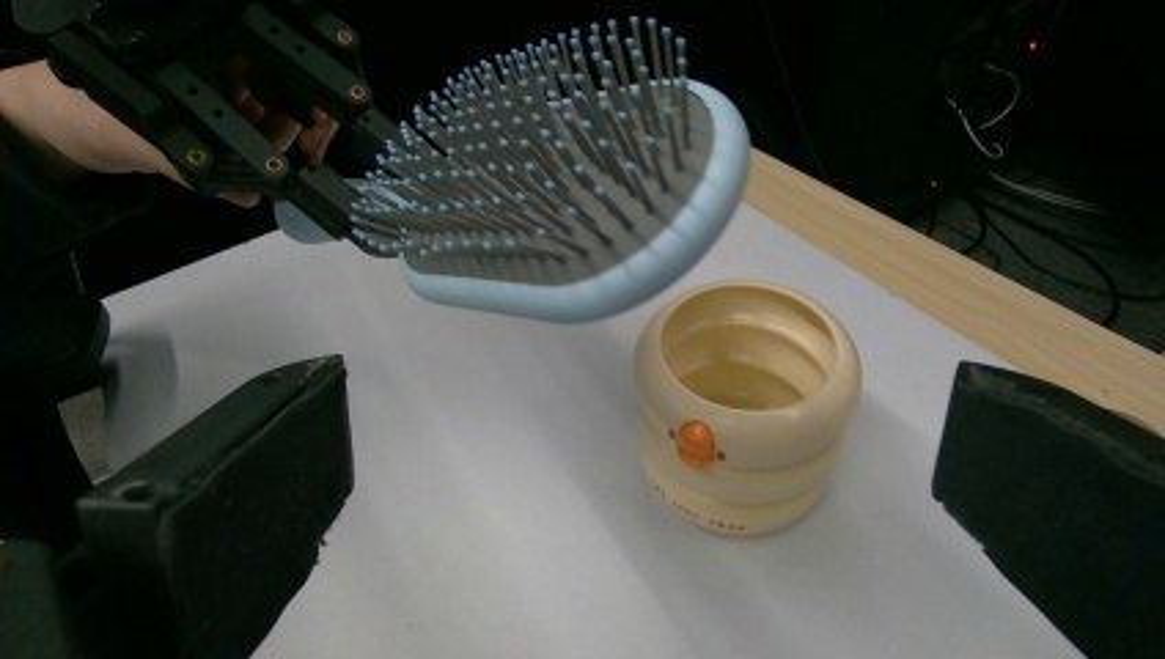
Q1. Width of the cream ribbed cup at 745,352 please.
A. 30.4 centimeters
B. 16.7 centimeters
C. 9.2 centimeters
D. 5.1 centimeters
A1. C

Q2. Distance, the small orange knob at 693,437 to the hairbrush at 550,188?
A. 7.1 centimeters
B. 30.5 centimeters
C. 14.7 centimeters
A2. C

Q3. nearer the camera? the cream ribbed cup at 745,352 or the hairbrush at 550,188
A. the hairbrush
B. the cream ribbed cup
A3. A

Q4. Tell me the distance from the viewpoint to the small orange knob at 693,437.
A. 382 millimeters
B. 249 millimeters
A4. B

